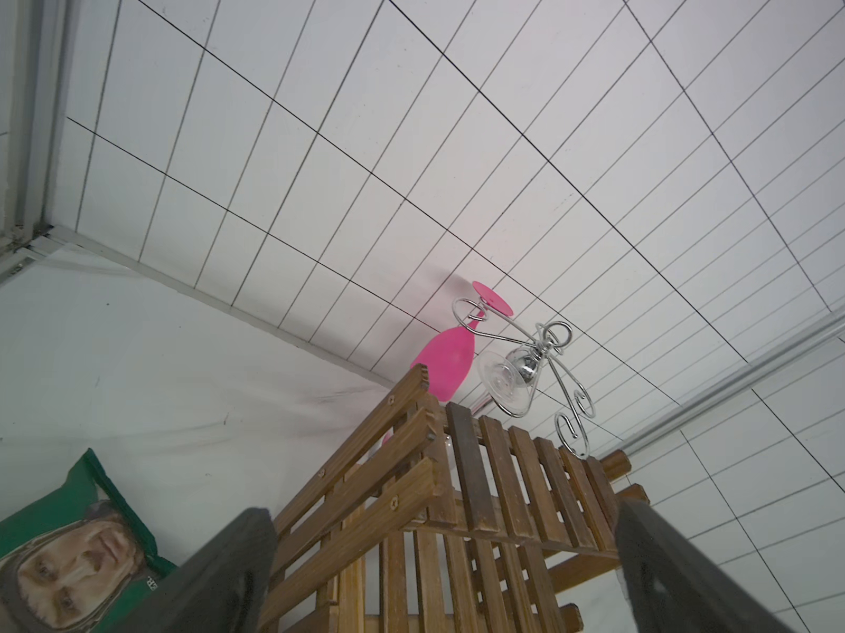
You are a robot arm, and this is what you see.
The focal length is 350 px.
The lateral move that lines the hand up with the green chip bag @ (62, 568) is 10 inches left.
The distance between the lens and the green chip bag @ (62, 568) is 10 inches.
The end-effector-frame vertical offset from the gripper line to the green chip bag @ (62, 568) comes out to 7 inches down.
